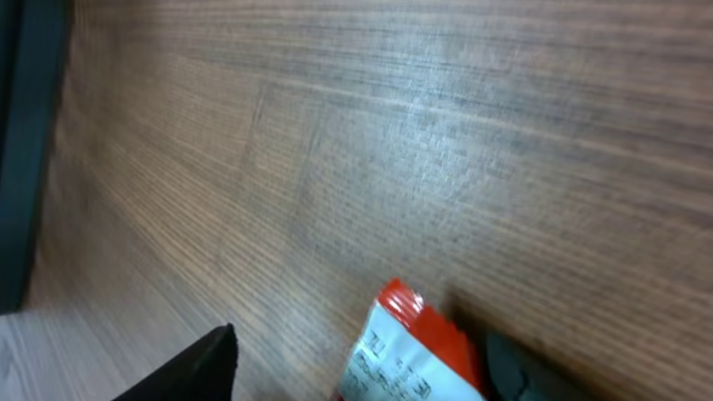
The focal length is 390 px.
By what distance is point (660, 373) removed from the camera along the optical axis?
7.6 centimetres

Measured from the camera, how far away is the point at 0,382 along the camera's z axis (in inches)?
15.98

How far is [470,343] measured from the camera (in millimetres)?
92

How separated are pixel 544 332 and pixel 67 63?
1.265ft

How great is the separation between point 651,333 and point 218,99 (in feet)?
0.57

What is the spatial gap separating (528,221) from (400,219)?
0.118 feet

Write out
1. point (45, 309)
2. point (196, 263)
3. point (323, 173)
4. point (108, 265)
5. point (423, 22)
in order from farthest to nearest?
point (45, 309) > point (108, 265) > point (196, 263) > point (323, 173) > point (423, 22)

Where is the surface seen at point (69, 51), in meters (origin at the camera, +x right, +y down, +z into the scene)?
(-0.231, -0.120, 0.313)

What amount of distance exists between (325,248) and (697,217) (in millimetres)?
97

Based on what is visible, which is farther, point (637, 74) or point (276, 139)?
point (276, 139)

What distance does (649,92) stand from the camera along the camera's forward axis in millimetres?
80

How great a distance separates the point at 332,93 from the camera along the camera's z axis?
134mm

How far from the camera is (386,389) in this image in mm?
89

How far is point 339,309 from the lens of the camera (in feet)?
0.42

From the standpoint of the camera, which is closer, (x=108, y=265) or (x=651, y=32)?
(x=651, y=32)

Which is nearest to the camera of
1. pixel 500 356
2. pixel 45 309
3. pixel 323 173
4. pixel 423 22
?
pixel 500 356

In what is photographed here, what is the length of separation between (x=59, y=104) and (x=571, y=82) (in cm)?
37.9

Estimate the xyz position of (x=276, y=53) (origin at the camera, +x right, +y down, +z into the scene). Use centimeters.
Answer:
(-3.1, -5.7, 15.4)

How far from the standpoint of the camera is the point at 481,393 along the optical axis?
0.261 feet

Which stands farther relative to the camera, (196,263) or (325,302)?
(196,263)

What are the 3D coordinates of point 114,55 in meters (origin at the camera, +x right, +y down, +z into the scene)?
(-0.159, -0.096, 0.257)

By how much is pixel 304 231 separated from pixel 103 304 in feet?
0.62

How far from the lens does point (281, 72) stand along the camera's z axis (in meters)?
0.15
